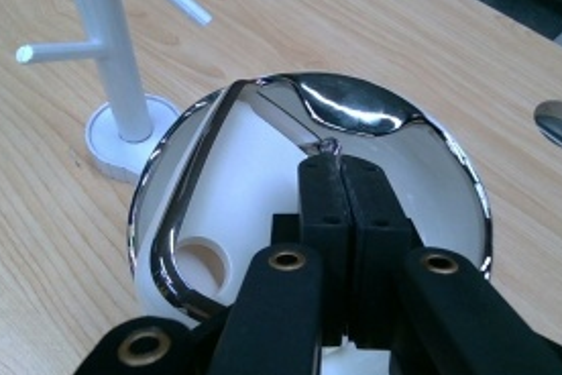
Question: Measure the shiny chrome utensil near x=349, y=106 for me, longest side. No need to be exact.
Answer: around 4 cm

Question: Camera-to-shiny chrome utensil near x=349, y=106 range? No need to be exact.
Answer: around 15 cm

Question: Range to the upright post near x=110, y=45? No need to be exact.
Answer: around 21 cm

